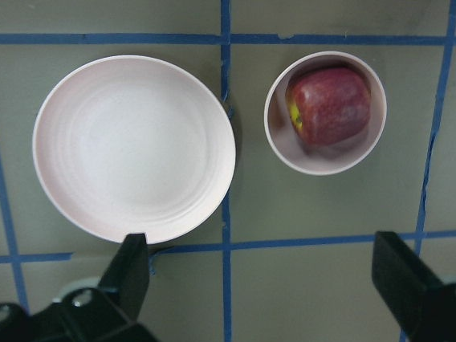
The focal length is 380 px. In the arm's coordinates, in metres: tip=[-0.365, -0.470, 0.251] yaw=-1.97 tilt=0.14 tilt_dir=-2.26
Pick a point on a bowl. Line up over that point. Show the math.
Bowl: pixel (278, 133)
Where the gripper would land: (218, 135)
Error right in the image ~ 0.060 m
Error up in the image ~ 0.002 m
Image right, in the arm's axes = (cos(yaw), sin(yaw)) = (cos(-1.97), sin(-1.97)) = (-0.389, -0.921)
Image up, in the arm's axes = (-sin(yaw), cos(yaw)) = (0.921, -0.389)
Move = error right * image right + error up * image up = 0.060 * (-0.389, -0.921) + 0.002 * (0.921, -0.389) = (-0.021, -0.056) m
Target = tip + move = (-0.365, -0.470) + (-0.021, -0.056) = (-0.386, -0.526) m
Distance to move = sqrt((-0.021)**2 + (-0.056)**2) = 0.060 m
Lined up before the move (within 0.02 m)? 0.060 >= 0.02, so no
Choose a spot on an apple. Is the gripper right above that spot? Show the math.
Apple: pixel (330, 106)
Where the gripper would land: (218, 135)
Error right in the image ~ 0.098 m
Error up in the image ~ 0.034 m
Image right, in the arm's axes = (cos(yaw), sin(yaw)) = (cos(-1.97), sin(-1.97)) = (-0.389, -0.921)
Image up, in the arm's axes = (-sin(yaw), cos(yaw)) = (0.921, -0.389)
Move = error right * image right + error up * image up = 0.098 * (-0.389, -0.921) + 0.034 * (0.921, -0.389) = (-0.007, -0.103) m
Target = tip + move = (-0.365, -0.470) + (-0.007, -0.103) = (-0.372, -0.573) m
Distance to move = sqrt((-0.007)**2 + (-0.103)**2) = 0.103 m
Lined up (within 0.02 m)? 0.103 >= 0.02, so no
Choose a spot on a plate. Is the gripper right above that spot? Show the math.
Plate: pixel (134, 148)
Where the gripper would land: (218, 135)
Error right in the image ~ -0.088 m
Error up in the image ~ -0.013 m
Image right, in the arm's axes = (cos(yaw), sin(yaw)) = (cos(-1.97), sin(-1.97)) = (-0.389, -0.921)
Image up, in the arm's axes = (-sin(yaw), cos(yaw)) = (0.921, -0.389)
Move = error right * image right + error up * image up = -0.088 * (-0.389, -0.921) + (-0.013) * (0.921, -0.389) = (0.022, 0.086) m
Target = tip + move = (-0.365, -0.470) + (0.022, 0.086) = (-0.343, -0.384) m
Distance to move = sqrt(0.022**2 + 0.086**2) = 0.089 m
Lined up (within 0.02 m)? 0.089 >= 0.02, so no
